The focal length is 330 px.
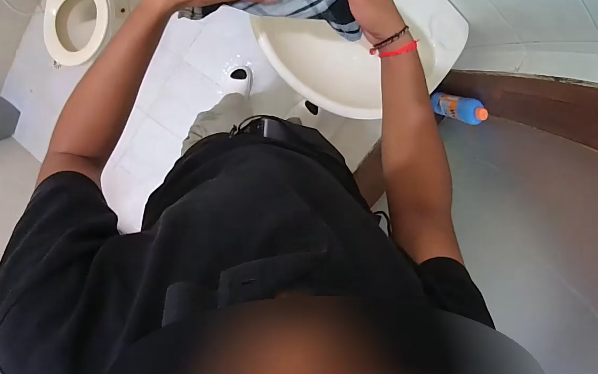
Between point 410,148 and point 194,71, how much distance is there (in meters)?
1.33

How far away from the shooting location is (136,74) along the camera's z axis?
348mm

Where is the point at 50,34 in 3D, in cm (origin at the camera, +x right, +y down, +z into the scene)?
(-108.0, -69.4, 102.7)

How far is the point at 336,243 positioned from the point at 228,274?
0.329 feet

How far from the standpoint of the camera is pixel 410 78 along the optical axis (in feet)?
1.28

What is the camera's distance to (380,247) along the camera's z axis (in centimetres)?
28.7

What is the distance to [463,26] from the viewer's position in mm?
684

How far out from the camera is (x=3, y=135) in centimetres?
135.5

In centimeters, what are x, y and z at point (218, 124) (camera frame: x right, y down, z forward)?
(-16.0, -12.6, 64.2)

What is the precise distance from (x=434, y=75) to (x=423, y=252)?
539mm

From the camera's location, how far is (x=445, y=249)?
36.9cm

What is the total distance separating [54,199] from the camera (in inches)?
9.85

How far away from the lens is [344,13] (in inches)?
15.60

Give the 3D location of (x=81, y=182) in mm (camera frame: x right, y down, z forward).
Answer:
(-233, -4, 298)

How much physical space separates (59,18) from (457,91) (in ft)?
5.27

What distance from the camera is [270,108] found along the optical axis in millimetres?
1531

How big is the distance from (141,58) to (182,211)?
20.3 centimetres
